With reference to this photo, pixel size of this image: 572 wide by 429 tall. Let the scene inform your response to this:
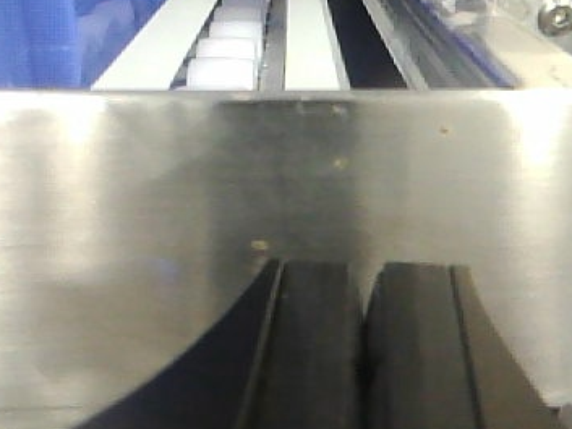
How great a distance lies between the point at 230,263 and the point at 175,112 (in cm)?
3.4

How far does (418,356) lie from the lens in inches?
3.61

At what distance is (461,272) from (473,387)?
0.110 feet

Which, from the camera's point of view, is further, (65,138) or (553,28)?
(553,28)

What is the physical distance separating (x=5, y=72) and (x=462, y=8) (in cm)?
12.6

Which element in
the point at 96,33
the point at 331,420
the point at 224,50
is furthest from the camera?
the point at 224,50

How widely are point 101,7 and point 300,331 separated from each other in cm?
17.1

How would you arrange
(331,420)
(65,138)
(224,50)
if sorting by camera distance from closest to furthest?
(331,420), (65,138), (224,50)

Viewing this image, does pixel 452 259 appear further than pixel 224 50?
No

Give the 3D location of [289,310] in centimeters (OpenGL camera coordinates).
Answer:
(0.0, -1.2, -10.2)

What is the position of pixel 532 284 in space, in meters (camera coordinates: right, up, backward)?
(0.054, -0.015, -0.174)

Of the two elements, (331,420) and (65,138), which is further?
(65,138)

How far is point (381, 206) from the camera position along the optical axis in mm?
166

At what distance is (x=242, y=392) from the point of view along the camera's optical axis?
3.20 inches

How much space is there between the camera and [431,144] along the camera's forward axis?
0.529ft

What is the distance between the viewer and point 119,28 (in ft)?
0.864

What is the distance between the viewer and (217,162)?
16.0 cm

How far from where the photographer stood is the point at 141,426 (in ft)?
0.251

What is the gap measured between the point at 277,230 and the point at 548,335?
0.067m

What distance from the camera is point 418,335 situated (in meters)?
0.096

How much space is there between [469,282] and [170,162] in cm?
7.1

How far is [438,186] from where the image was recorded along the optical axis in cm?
16.5

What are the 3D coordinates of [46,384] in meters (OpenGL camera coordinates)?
(-0.050, -0.035, -0.176)
